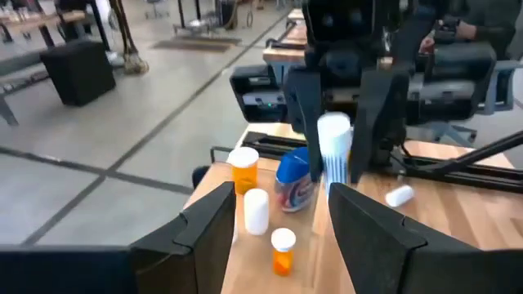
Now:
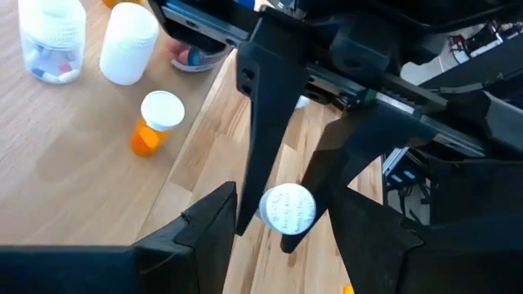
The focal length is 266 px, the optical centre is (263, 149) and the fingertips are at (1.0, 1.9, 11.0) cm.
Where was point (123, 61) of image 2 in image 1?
[256, 220]
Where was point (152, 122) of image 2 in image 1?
[280, 247]
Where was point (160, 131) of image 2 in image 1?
[287, 252]
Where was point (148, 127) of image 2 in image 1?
[279, 253]
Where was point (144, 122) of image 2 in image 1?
[276, 250]
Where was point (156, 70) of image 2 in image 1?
[275, 218]
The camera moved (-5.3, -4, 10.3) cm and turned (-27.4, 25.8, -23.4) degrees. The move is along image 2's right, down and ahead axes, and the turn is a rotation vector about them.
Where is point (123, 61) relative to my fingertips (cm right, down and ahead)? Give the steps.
Same point in image 1: (256, 220)
Lens distortion: small
Corrected for the turn = (256, 220) rotated by (27.4, -25.8, 23.4) degrees = (123, 55)
Disparity in y = 55 − 61 = -6 px, too small to triangulate
Depth ≈ 20.4 cm
Right of the camera = (x − centre x) × depth / focal length = (123 − 263) × 20.4 / 266 = -10.7 cm
Down from the camera = (y − centre y) × depth / focal length = (61 − 149) × 20.4 / 266 = -6.7 cm
From the fingertips = (right, down, depth) − fingertips = (-10.7, -6.7, 20.4) − (1.0, 1.9, 11.0) = (-11.7, -8.6, 9.4) cm
Between the fingers? no
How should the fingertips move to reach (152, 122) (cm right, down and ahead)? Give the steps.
Same point in image 1: (280, 247)
Lens distortion: small
Corrected for the turn = (280, 247) rotated by (27.4, -25.8, 23.4) degrees = (142, 92)
Disparity in y = 92 − 122 = -30 px
Pixels from centre = 92 − 149 = -57 px
Depth = (focal length × move down − pixels from centre × move ahead) / disparity = (266 × (-4) − (-57) × 10.3) / (-30) = (-1064 − (-587.1)) / (-30) = -476.9 / (-30) = 15.9 cm
Right of the camera = (x − centre x) × depth / focal length = (152 − 263) × 15.9 / 266 = -6.6 cm
Down from the camera = (y − centre y) × depth / focal length = (122 − 149) × 15.9 / 266 = -1.6 cm
From the fingertips = (right, down, depth) − fingertips = (-6.6, -1.6, 15.9) − (1.0, 1.9, 11.0) = (-7.6, -3.5, 4.9) cm
Between the fingers? no
